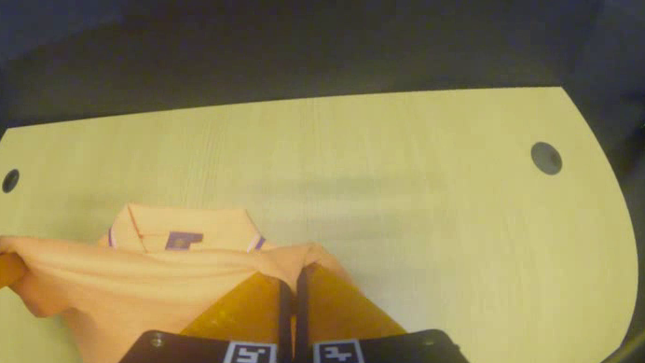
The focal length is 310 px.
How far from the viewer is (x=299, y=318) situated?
0.10 metres

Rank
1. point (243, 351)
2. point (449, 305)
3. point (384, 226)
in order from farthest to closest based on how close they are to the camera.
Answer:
point (384, 226), point (449, 305), point (243, 351)

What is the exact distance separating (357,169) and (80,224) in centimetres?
37.4

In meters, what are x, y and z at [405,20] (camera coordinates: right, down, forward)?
(0.106, -0.210, 0.298)

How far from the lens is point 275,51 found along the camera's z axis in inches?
13.12

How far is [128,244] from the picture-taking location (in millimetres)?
283

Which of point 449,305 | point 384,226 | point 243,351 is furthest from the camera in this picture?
point 384,226

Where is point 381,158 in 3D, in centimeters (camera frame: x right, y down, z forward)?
(7.3, -3.1, 36.1)

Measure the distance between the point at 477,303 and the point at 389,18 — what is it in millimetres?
370

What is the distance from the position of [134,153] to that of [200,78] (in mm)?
159

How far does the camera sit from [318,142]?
378 mm

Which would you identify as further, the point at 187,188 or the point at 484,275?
the point at 187,188

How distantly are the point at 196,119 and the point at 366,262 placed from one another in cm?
32.3

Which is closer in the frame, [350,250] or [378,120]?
[350,250]

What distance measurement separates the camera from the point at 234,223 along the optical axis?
1.016 feet

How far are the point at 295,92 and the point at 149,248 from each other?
301 mm

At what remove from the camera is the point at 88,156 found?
36.5 centimetres

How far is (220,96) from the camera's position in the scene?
397 mm

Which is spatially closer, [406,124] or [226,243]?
[226,243]

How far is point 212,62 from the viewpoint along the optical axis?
13.27 inches

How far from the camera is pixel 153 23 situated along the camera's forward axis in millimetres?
269

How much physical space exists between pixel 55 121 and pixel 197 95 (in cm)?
34.8

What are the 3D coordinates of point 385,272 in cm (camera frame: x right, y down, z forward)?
(6.4, 10.5, 28.3)
